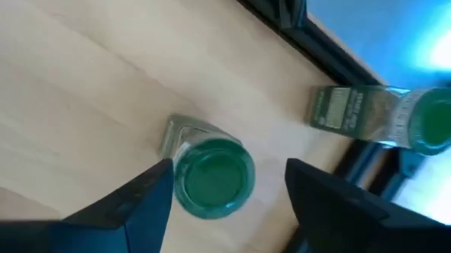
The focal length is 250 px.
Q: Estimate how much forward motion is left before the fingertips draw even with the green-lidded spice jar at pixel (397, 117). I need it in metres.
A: 0.059 metres.
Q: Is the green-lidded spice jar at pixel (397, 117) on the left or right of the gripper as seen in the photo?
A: Right.
